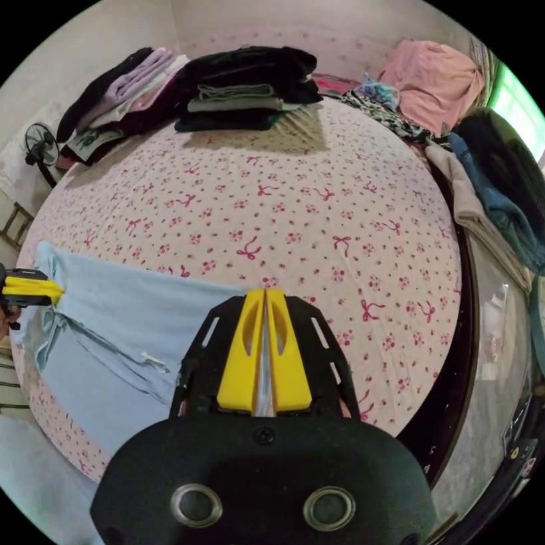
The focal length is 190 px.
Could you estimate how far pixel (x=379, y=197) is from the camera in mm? Around 249 mm.
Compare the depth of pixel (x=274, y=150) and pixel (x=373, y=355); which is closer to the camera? Pixel (x=373, y=355) is closer to the camera.
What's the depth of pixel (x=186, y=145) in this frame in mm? Maybe 318 mm.
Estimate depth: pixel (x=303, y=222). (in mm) Looks like 222 mm.
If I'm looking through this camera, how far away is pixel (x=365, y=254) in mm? Roughly 204 mm from the viewpoint.
